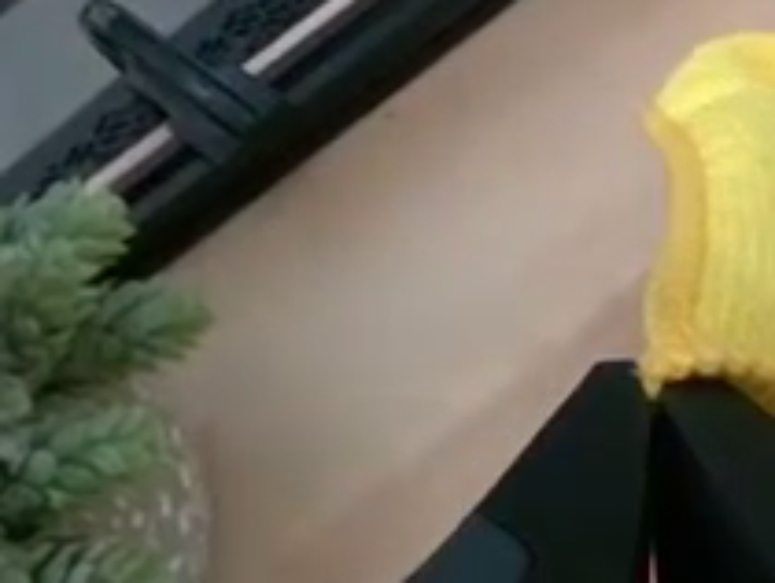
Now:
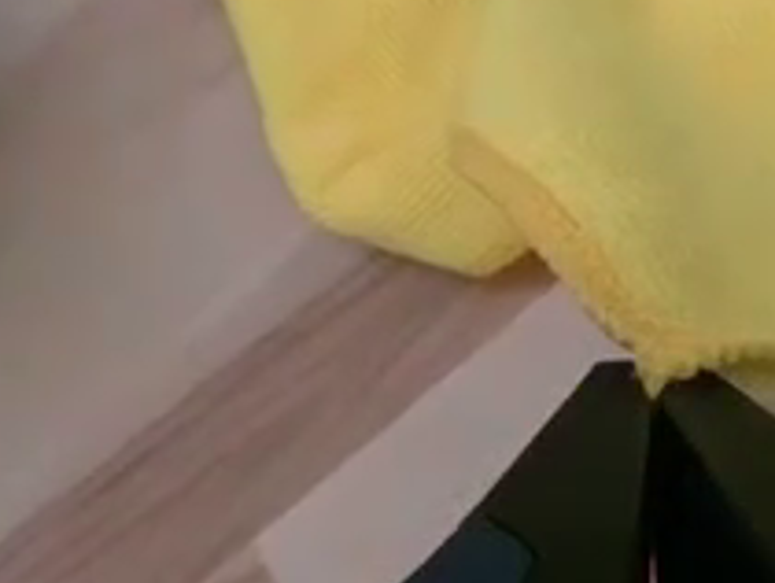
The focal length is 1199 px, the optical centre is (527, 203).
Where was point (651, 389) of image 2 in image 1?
on the gripper
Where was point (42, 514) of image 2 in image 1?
out of view
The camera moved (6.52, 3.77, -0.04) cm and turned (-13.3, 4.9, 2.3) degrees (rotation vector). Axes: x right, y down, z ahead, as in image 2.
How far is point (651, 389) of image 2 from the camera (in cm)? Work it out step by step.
Match in image 1: it moves with the camera, so can't triangulate
Depth ~ 9.7 cm
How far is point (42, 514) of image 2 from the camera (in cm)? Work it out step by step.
Match in image 1: out of view, so can't triangulate
Depth ~ 25.3 cm
